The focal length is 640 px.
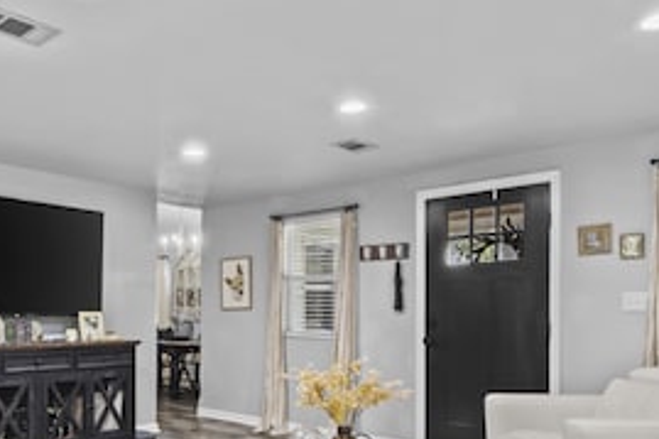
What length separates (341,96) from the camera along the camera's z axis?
363 cm

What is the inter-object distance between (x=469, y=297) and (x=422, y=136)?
135 cm

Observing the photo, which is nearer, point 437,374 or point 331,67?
point 331,67

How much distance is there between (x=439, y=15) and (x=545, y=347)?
2.80m

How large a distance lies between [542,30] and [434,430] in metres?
3.17

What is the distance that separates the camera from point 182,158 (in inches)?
188

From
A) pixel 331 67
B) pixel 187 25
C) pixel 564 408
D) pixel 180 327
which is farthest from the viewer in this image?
pixel 180 327

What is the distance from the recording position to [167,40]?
9.08ft

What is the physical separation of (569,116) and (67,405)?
3880 millimetres

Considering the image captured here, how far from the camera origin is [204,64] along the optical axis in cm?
306

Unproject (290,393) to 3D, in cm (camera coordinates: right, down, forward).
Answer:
(-40, 166, 594)

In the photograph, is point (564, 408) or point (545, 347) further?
point (545, 347)

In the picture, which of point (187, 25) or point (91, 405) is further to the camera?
point (91, 405)

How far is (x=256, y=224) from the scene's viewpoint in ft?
20.9

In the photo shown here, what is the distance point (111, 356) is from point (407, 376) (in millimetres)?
2415

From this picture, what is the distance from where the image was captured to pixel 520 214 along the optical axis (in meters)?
4.99

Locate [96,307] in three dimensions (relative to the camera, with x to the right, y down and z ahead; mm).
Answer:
(-2017, 753, 5218)

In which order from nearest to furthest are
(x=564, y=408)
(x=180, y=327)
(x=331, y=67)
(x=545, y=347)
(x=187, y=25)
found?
1. (x=187, y=25)
2. (x=331, y=67)
3. (x=564, y=408)
4. (x=545, y=347)
5. (x=180, y=327)

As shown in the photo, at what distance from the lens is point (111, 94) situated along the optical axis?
11.0 feet

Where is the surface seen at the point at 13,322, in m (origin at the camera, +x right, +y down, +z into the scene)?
(-2.53, 0.80, 4.69)

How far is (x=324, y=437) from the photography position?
2547mm

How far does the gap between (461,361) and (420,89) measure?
7.60ft

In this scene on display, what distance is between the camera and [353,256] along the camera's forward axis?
5.72 m
